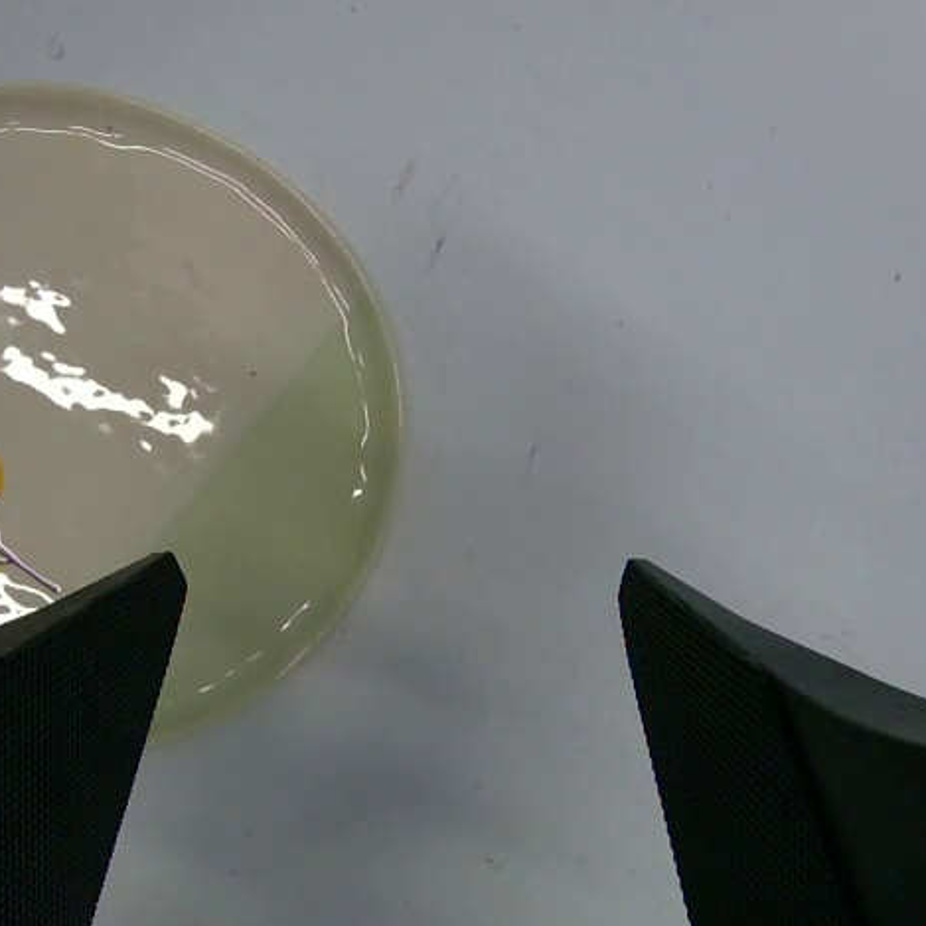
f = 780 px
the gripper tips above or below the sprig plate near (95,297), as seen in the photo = below
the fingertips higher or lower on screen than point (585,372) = lower
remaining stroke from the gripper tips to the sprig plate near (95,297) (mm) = 124
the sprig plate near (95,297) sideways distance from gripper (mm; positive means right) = -105
